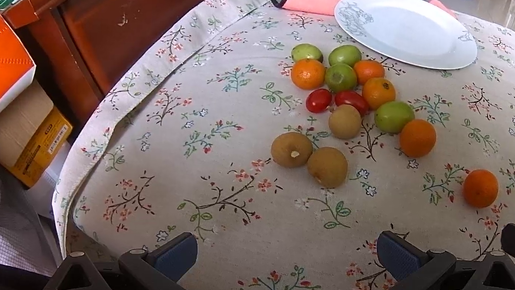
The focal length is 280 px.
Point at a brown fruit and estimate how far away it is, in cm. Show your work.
Position in the image: (327, 163)
Endpoints: (314, 152), (343, 181)
Apparent size = √((343 - 314)² + (181 - 152)²) = 41 px
Actual size ≈ 3.0 cm
Distance = focal length × actual size / apparent size = 280 × 3.0 / 41 = 20.5 cm
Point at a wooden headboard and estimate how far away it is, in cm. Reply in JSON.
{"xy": [92, 19], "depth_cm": 21.3}
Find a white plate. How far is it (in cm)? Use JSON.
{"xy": [406, 29], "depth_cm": 32.5}
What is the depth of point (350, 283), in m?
0.163
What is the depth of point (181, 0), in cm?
32.2
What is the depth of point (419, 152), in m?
0.203
